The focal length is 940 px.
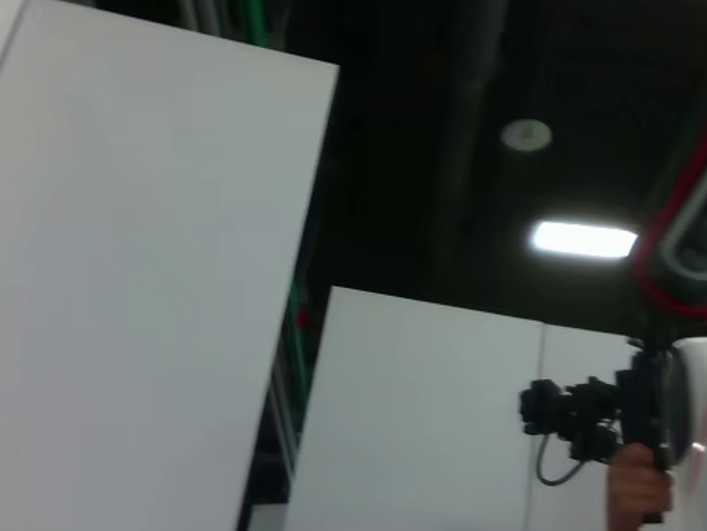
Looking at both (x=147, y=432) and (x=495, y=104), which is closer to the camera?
(x=147, y=432)

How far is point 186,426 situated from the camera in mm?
917

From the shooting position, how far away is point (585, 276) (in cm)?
426.1

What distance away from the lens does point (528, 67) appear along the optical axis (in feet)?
11.472

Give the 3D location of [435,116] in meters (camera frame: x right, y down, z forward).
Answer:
(0.311, -0.565, 3.647)

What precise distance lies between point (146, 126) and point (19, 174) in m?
0.156

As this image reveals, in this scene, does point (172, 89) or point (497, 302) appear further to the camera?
point (497, 302)

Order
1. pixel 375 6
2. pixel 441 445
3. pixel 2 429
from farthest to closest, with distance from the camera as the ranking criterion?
pixel 375 6, pixel 441 445, pixel 2 429

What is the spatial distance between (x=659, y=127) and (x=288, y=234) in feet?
9.637

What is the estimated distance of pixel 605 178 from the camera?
13.146 feet

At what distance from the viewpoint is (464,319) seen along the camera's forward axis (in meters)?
1.723

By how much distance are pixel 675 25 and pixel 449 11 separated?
751mm

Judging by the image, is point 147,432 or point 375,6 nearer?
point 147,432

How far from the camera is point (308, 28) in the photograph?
335.1cm

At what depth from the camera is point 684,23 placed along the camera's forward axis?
323.6 cm

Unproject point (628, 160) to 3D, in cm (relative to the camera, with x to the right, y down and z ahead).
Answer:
(109.8, -41.8, 387.6)

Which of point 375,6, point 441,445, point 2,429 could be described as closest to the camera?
point 2,429

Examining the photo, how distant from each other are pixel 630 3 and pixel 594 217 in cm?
125.2

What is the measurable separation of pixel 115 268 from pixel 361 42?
2532 mm

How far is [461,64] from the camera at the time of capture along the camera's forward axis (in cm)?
337.1

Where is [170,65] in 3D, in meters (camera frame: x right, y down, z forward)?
(-0.219, -0.240, 1.139)

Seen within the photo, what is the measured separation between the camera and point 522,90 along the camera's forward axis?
3605mm

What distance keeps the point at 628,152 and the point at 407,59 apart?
1033mm
